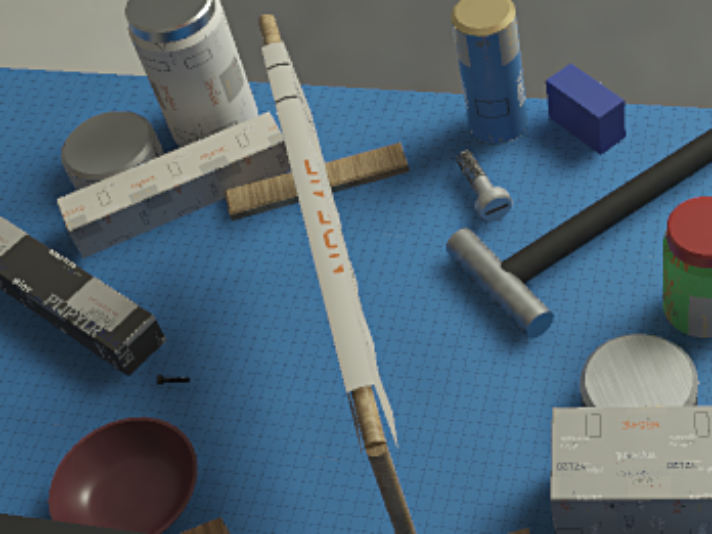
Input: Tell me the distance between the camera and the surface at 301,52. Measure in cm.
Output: Roughly 169.3 centimeters.
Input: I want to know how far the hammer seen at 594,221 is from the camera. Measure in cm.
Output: I'd say 101.3 centimeters.
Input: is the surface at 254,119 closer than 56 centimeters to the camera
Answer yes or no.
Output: No.
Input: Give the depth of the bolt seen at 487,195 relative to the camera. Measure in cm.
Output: 104.2 centimeters, roughly.
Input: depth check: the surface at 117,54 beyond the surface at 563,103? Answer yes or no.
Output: Yes.
